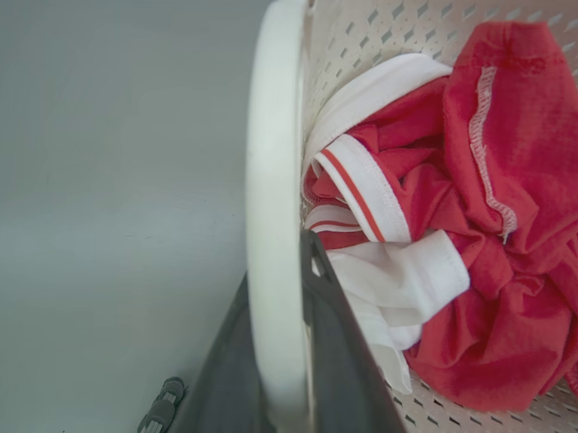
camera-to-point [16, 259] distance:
324 millimetres
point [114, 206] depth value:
349 millimetres
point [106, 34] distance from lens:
367 millimetres
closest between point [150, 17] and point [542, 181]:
point [542, 181]
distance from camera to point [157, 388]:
346 millimetres
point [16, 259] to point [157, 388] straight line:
226 millimetres
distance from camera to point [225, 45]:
389 millimetres
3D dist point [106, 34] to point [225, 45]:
148 millimetres
